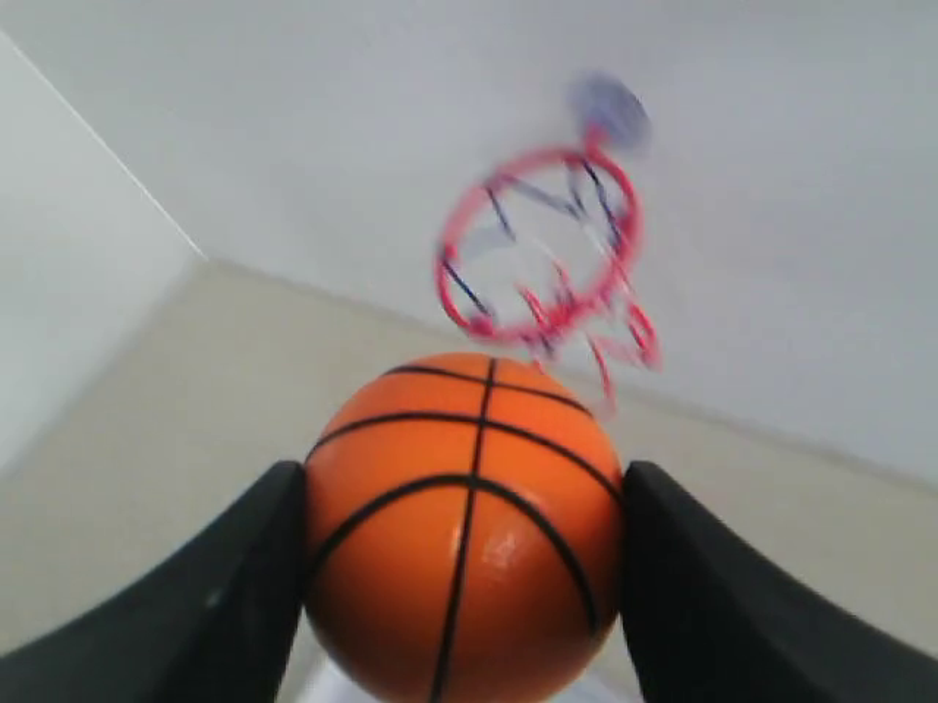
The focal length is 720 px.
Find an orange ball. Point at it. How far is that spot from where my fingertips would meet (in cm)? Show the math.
Where the fingertips would meet: pixel (463, 514), depth ≈ 12.0 cm
Orange ball: pixel (463, 484), depth ≈ 9.9 cm
Ahead = object depth − fingertip depth = 9.9 − 12.0 = -2.1 cm
Right of the fingertips ≈ 0.0 cm
Down from the fingertips ≈ -1.0 cm
Straight-line distance = √(ahead² + right² + down²) = √((-2.1)² + 0.0² + (-1.0)²) = 2.3 cm
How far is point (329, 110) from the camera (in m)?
0.499
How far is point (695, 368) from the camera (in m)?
0.468
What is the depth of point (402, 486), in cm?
10.0
